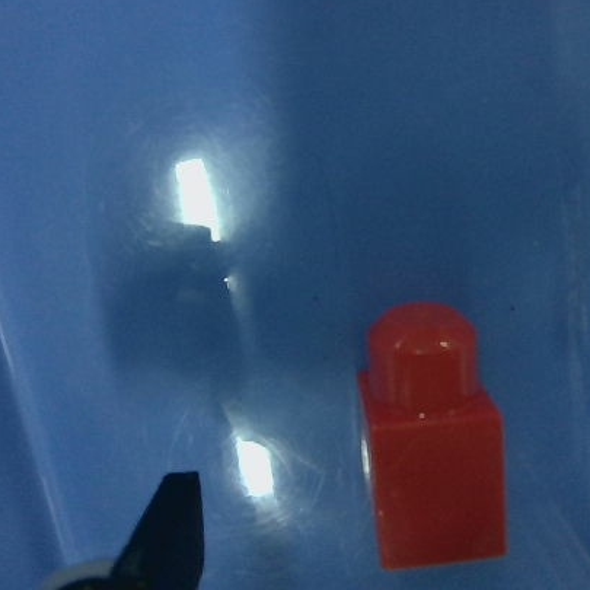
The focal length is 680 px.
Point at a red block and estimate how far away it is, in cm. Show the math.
Pixel: (431, 418)
Opposite edges: (418, 304), (450, 561)
Size in pixels = sqrt((450 - 418)**2 + (561 - 304)**2) = 259 px
True size ~ 6.2 cm
Distance = focal length * true size / size in pixels = 680 * 6.2 / 259 = 16.3 cm
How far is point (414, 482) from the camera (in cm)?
15.9
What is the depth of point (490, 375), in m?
0.189
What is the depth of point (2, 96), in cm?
15.8
